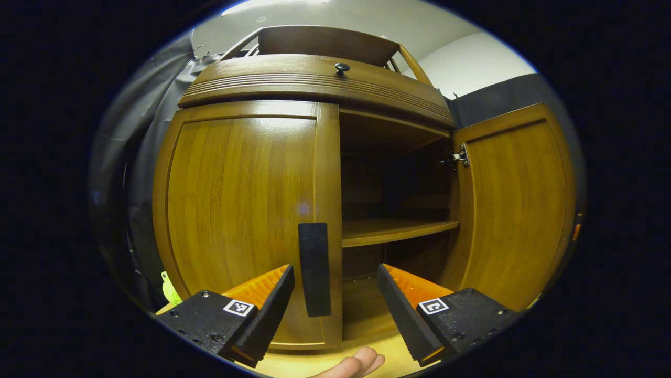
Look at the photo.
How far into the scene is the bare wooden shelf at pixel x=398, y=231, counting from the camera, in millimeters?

~238 mm

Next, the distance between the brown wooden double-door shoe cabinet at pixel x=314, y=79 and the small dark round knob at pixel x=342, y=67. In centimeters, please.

~5.6 cm

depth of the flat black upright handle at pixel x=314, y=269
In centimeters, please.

~14.8 cm

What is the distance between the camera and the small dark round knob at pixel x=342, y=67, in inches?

~8.1 in

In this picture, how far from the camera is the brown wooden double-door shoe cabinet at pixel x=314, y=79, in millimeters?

~204 mm

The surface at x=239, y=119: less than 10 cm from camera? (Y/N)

N

